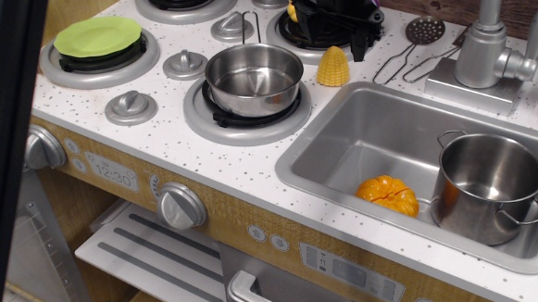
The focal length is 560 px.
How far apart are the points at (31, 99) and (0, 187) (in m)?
0.032
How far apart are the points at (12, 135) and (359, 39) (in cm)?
40.6
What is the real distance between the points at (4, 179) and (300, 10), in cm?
42.1
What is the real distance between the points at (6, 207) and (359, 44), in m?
0.418
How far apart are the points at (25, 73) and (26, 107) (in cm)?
1.2
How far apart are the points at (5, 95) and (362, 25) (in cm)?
40.6
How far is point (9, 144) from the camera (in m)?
0.191
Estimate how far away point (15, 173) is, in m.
0.197
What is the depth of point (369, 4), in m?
0.525
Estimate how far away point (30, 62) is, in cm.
19.0
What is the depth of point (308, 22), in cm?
57.7
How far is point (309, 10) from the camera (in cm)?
56.5
